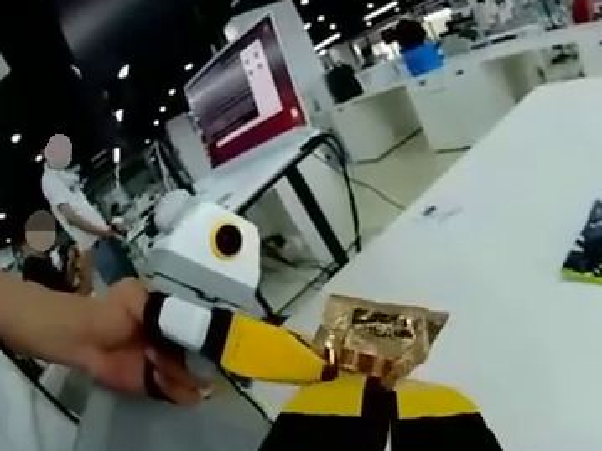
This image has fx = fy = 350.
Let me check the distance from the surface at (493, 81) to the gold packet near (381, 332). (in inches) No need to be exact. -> I'd say 112 inches.
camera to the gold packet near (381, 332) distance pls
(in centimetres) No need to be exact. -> It's roughly 12 centimetres from the lens.
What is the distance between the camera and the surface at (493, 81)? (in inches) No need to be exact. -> Close to 90 inches.
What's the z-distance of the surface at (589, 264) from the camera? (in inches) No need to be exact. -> The camera is 10 inches from the surface at (589, 264).
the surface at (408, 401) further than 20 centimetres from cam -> nope
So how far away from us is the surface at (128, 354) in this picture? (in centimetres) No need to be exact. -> The depth is 24 centimetres.
